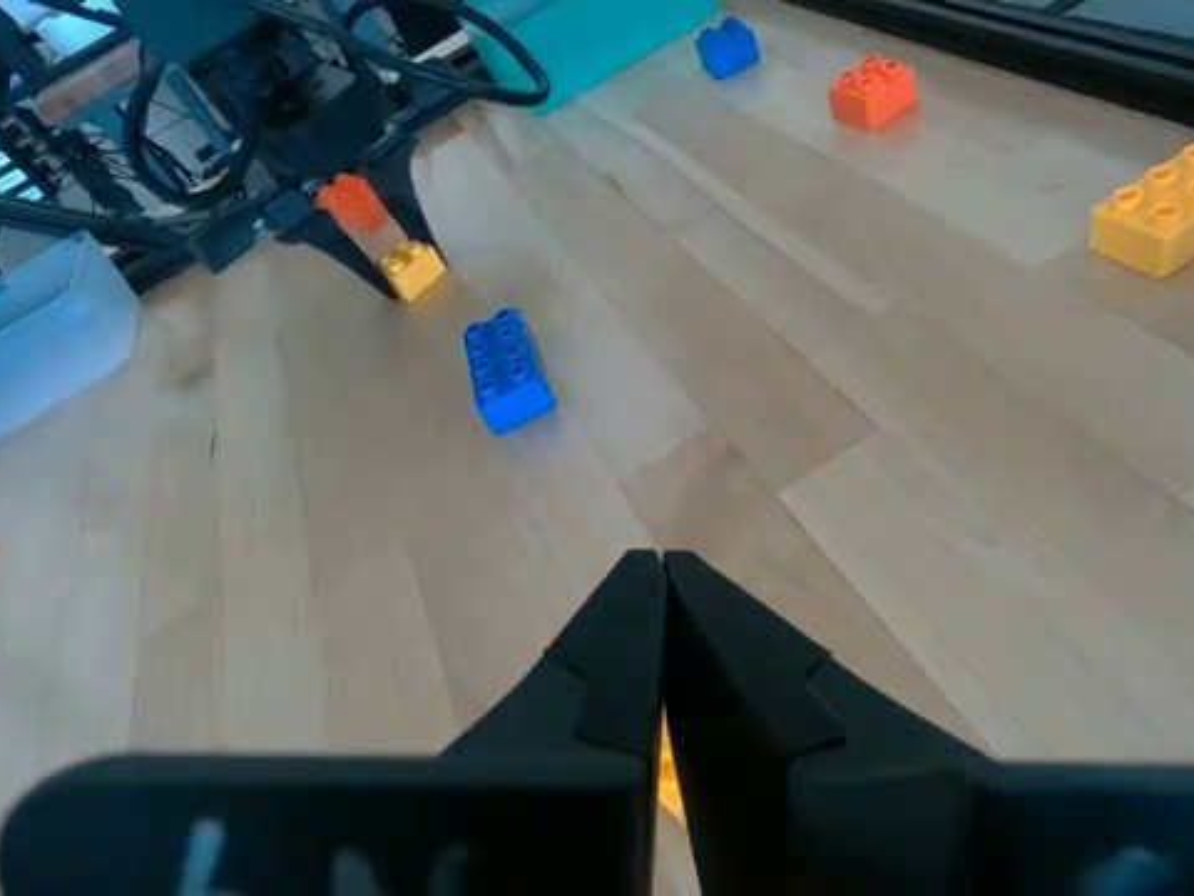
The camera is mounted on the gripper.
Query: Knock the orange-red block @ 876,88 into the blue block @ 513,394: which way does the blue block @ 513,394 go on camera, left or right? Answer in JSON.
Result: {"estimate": "left"}
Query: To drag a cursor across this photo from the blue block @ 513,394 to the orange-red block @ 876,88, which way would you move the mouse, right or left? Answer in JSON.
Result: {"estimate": "right"}
